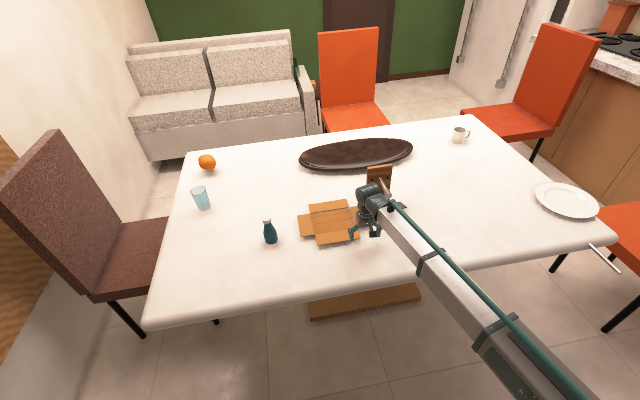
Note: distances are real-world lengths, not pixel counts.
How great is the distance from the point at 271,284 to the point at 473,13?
13.214 ft

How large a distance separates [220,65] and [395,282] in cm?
260.6

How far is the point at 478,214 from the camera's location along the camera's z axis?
135.2 cm

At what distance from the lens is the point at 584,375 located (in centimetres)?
155.1

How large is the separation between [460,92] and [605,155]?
207.0 centimetres

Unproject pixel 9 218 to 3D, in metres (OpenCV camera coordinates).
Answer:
(-1.106, 0.066, 1.109)

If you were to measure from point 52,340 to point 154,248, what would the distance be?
61.0 centimetres

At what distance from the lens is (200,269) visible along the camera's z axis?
1.21 metres

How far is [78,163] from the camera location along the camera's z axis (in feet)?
4.90

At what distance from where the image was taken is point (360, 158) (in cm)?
163.4

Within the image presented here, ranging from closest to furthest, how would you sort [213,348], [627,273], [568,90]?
[213,348]
[627,273]
[568,90]

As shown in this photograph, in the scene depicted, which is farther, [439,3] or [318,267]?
[439,3]

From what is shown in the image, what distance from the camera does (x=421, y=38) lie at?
4204 mm

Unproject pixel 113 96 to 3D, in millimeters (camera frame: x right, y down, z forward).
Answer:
(-1615, -809, 2434)

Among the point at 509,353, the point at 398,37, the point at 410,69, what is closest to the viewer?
the point at 509,353

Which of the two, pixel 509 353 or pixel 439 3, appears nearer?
pixel 509 353

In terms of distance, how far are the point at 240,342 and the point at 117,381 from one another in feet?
2.12

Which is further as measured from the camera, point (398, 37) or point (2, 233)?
point (398, 37)

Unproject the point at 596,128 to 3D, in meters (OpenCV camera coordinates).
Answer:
(2.115, -0.547, 2.381)

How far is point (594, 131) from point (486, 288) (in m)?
1.59

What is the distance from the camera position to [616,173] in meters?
2.29

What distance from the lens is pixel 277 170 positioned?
1.67 m

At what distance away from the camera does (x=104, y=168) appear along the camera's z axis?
7.088ft
